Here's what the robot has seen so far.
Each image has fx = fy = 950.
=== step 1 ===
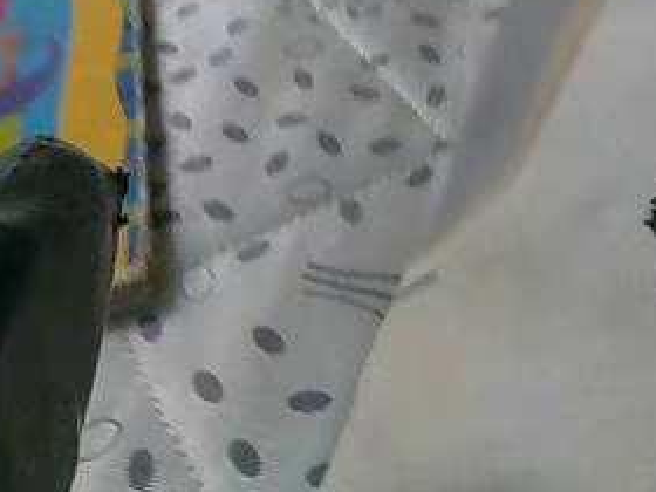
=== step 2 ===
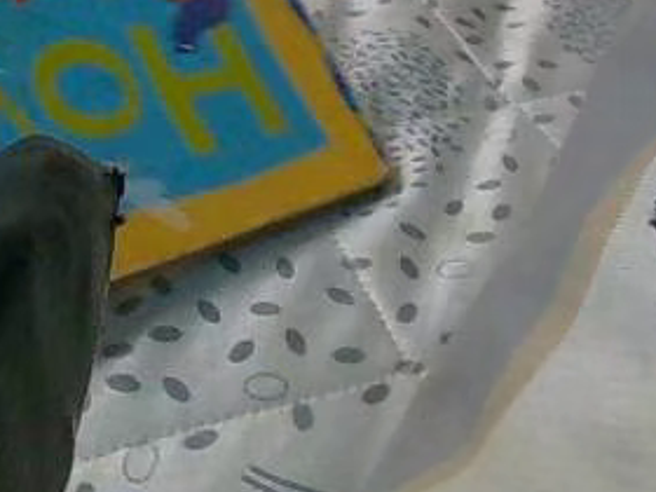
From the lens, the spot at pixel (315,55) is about 329 millimetres away.
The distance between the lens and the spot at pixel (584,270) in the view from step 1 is 131 millimetres.
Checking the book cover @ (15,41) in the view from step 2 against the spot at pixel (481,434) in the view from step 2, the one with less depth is the spot at pixel (481,434) in the view from step 2.
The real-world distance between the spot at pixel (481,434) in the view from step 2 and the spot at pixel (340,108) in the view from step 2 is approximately 180 millimetres.
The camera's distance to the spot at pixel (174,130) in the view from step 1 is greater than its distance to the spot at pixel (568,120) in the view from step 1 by 121 millimetres.
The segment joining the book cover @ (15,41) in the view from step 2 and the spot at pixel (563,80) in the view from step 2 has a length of 210 millimetres.
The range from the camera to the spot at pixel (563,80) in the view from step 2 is 373 millimetres.
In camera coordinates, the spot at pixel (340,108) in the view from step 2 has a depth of 325 millimetres.
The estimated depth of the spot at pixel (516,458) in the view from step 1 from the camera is 129 millimetres.
